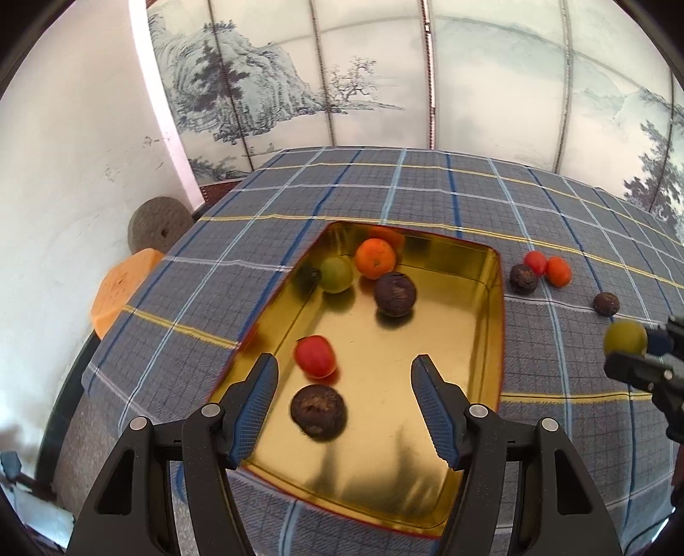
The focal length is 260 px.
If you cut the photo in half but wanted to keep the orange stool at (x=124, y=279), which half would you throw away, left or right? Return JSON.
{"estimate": "right"}
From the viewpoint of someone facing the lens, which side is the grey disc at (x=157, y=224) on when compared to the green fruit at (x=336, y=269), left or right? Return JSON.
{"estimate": "right"}
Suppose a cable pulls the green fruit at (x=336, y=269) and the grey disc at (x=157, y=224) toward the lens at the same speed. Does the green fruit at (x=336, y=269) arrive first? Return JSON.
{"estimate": "yes"}
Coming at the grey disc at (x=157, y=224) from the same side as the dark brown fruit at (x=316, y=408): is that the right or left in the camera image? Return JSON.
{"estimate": "right"}
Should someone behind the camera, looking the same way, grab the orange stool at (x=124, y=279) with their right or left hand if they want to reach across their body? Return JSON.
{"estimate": "right"}
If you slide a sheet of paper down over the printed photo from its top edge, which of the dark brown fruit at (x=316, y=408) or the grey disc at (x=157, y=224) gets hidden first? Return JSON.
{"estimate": "the grey disc"}
